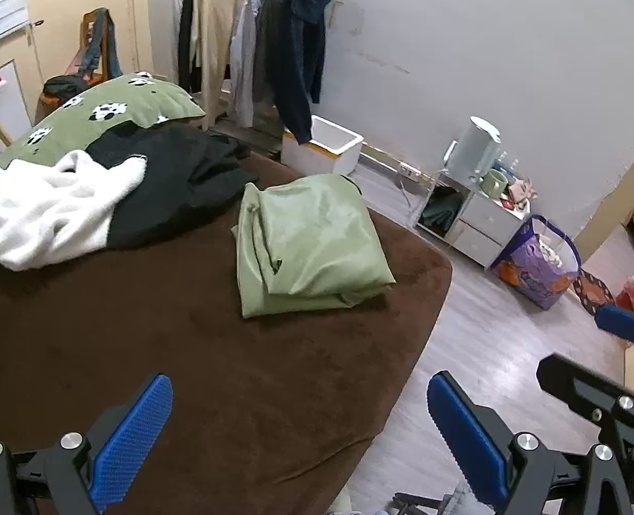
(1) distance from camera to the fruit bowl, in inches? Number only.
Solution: not visible
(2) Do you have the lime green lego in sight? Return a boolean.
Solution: false
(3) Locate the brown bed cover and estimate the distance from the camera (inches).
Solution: column 169, row 346, 20.2 inches
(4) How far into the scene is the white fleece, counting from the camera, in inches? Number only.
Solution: 20.3
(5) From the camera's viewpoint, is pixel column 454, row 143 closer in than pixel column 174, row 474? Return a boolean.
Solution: false
